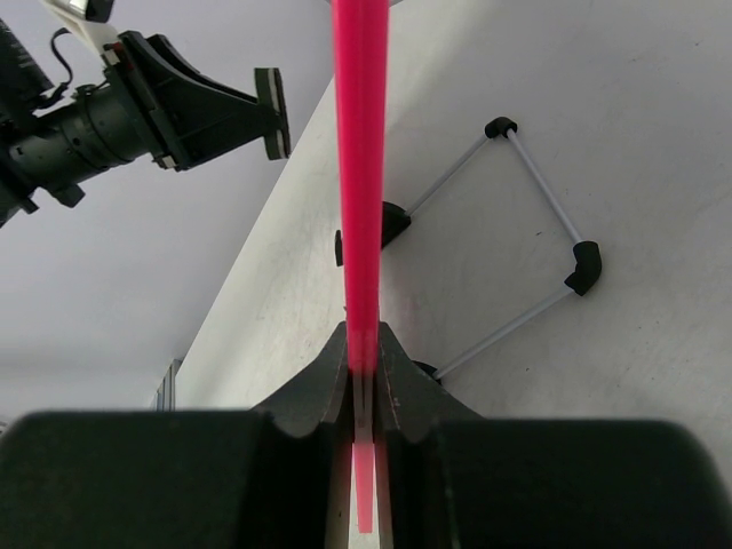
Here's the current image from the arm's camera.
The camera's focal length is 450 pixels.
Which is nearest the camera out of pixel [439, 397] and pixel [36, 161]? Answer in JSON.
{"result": "pixel [439, 397]"}
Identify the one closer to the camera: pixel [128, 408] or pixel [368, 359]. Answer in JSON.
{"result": "pixel [368, 359]"}
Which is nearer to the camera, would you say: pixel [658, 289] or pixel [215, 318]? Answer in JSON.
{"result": "pixel [658, 289]"}
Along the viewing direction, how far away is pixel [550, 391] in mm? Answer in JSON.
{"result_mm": 205}
